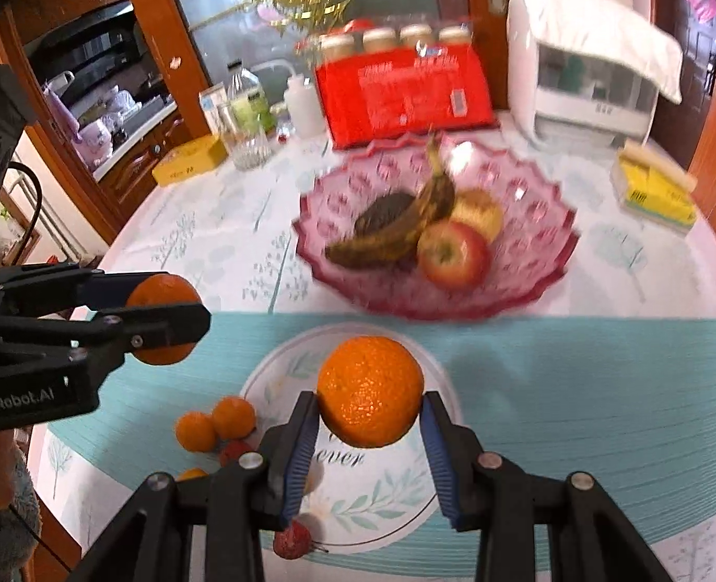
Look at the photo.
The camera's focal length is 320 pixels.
Query: From the camera's point of view, is point (239,76) more than 10 inches away? Write 1 for yes and 0 for no.
Result: 1
Query: Depth estimate for point (620,356), please.
Result: roughly 9 inches
Query: Is point (627,421) nearer than 4 inches to the camera or not? Write 1 for yes and 0 for no.
Result: 0
Query: By how much does the camera's distance to point (234,259) exceed its distance to point (281,335)?
Result: roughly 3 inches
Query: Give me the depth of point (509,224).
Result: roughly 13 inches
Query: depth from camera for point (558,390)
Result: roughly 9 inches
Query: How far is point (239,76) away from point (281,335)?
Result: roughly 22 inches
